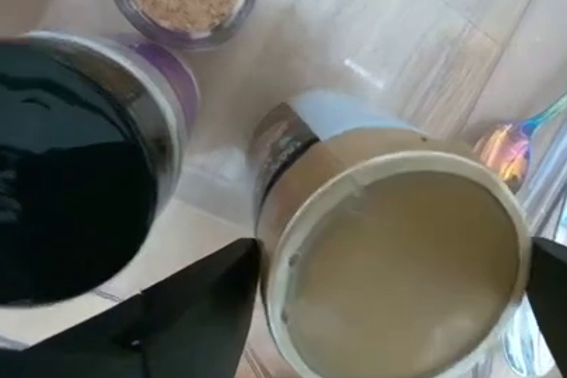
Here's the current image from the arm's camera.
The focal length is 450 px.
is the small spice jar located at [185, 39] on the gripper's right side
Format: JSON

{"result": false}

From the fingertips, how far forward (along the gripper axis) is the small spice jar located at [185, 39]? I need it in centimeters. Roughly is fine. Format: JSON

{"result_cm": 3}

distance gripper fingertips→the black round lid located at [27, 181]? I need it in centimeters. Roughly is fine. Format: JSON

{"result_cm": 7}

